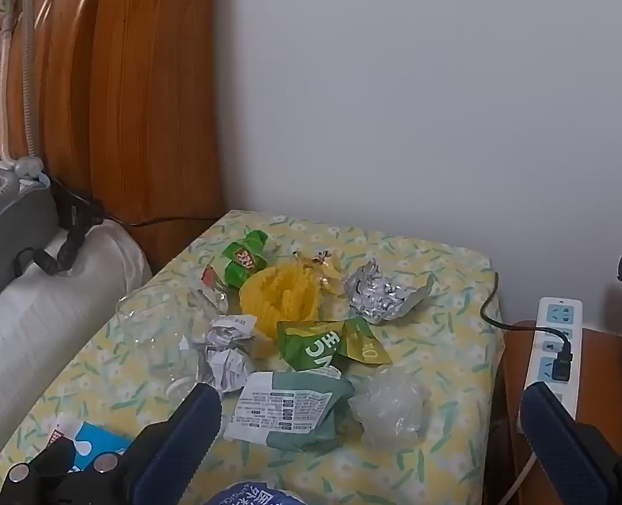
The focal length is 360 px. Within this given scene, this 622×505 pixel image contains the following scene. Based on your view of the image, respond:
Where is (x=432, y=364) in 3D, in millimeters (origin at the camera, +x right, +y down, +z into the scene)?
(108, 101, 300)

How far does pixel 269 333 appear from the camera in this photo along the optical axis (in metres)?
0.295

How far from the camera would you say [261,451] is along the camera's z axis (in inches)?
9.50

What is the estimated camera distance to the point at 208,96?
481 millimetres

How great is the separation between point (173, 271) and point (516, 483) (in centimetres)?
44.1

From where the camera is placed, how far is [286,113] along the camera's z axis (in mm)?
484

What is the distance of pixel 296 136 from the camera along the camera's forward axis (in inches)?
19.60

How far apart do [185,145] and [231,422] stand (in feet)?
1.205

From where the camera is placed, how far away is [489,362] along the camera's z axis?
30.6 centimetres

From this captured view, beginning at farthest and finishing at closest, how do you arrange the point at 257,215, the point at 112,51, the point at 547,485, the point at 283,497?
the point at 257,215
the point at 112,51
the point at 547,485
the point at 283,497

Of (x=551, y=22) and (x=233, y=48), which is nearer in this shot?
(x=551, y=22)

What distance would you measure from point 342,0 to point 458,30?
14.8cm

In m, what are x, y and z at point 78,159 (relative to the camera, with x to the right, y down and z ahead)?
(-0.339, -0.138, 0.432)

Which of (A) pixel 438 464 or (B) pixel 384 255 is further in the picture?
(B) pixel 384 255

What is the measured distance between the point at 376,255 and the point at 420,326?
12.5cm

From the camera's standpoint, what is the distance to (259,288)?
31.7 centimetres

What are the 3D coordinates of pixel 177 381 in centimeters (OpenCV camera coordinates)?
(-12.4, 11.2, 29.6)

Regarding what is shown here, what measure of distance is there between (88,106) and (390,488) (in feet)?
1.876

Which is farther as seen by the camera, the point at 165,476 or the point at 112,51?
the point at 112,51

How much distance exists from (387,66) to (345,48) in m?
0.059

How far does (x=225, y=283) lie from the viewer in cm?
40.7

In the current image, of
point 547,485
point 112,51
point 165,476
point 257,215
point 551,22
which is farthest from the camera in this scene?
point 257,215

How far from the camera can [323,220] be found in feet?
1.798
